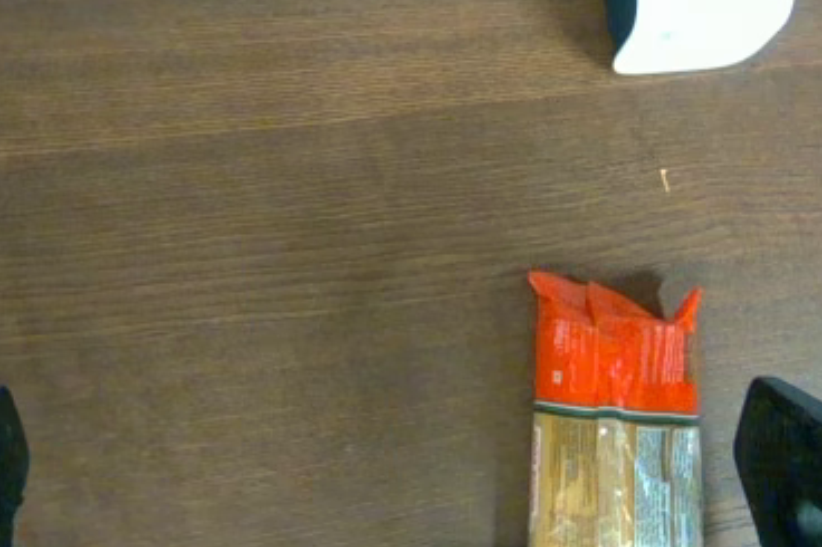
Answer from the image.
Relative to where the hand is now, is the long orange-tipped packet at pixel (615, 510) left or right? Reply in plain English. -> To line up with the long orange-tipped packet, the gripper must shift right.
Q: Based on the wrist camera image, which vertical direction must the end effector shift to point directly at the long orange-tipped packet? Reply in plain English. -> In the camera picture, the vertical way to aim at the long orange-tipped packet is down.
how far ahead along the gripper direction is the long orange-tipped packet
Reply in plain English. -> The forward offset of the long orange-tipped packet from the gripper's fingertips along the gripper's pointing direction is 167 millimeters.
